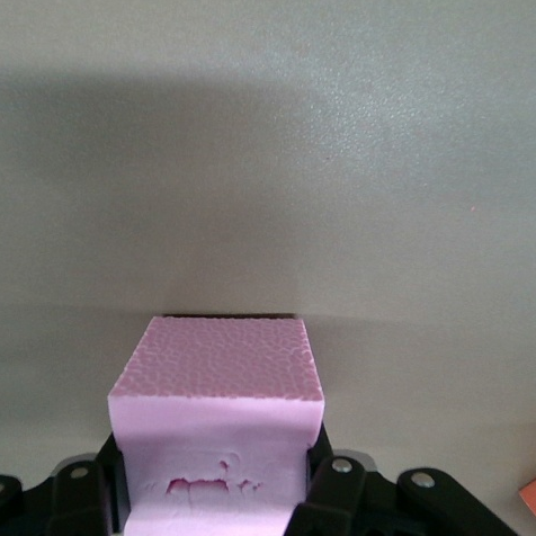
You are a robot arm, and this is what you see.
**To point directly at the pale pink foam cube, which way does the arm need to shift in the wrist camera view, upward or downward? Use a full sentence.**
From the wrist cam's viewpoint, getting the tool on the pale pink foam cube means going up.

